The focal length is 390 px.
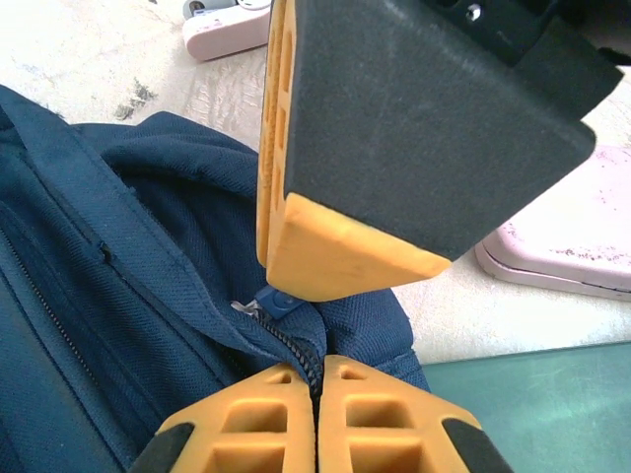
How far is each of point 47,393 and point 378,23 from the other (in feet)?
0.468

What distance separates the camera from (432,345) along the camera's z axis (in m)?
0.178

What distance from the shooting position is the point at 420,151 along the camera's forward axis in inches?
2.25

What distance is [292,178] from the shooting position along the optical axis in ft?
0.201

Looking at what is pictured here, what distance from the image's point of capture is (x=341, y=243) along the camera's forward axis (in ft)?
0.219

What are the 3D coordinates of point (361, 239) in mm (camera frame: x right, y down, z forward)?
(8, 1, 66)

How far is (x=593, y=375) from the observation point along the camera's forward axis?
0.150 meters

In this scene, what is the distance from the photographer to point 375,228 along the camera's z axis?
0.216 feet

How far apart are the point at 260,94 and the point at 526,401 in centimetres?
21.6

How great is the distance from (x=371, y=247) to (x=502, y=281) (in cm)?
14.7

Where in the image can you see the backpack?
(149, 297)

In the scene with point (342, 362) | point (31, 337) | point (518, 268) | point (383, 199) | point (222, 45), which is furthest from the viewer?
point (222, 45)

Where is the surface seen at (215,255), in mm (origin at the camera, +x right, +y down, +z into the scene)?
(-38, 8, 152)

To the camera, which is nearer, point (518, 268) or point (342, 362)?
point (342, 362)

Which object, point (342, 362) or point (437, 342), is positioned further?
point (437, 342)

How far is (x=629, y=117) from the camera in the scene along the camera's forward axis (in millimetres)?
217

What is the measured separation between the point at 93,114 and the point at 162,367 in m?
0.197

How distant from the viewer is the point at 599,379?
5.87 inches
